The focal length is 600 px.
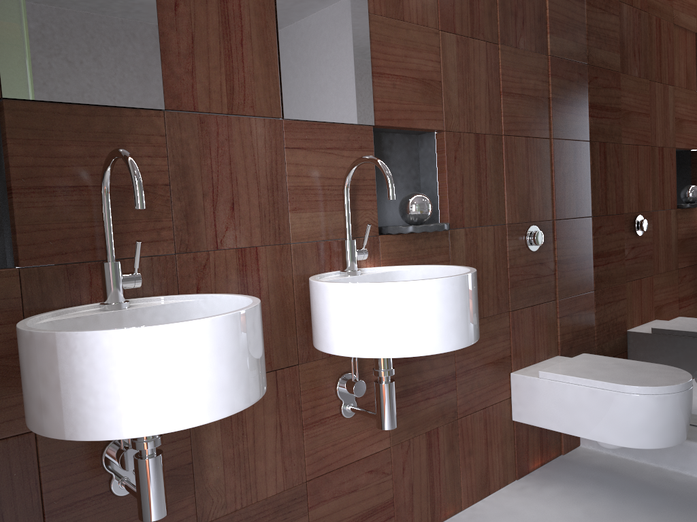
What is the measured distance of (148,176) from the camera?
1.31 metres

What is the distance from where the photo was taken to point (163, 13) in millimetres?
1322

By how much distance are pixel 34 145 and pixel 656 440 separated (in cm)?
189

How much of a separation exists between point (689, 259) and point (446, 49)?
1239mm

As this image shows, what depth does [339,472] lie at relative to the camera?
168 centimetres

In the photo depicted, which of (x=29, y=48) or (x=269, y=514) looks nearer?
(x=29, y=48)

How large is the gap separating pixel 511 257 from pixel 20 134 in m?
1.62

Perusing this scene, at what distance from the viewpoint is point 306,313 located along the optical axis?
1593 mm

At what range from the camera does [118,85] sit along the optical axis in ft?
4.13

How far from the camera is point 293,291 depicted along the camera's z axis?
1568 mm

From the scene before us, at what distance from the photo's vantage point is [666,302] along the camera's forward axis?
237cm

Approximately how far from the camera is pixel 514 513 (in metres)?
2.00

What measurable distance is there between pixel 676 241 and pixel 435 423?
1.21 metres

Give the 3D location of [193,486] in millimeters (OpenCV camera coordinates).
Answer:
(-356, 518, 1386)

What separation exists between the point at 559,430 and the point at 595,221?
3.11 ft

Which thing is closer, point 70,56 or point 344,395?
point 70,56

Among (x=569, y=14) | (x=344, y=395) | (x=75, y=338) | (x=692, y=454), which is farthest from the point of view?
(x=569, y=14)

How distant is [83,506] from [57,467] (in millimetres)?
103

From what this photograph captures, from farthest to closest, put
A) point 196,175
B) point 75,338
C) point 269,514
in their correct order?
point 269,514 > point 196,175 > point 75,338

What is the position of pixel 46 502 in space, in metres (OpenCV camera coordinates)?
(-0.59, 0.47, 1.18)

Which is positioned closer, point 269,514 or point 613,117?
point 269,514

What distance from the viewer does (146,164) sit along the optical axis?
1.30m

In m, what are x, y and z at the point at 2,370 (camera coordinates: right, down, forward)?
(-0.65, 0.20, 1.13)
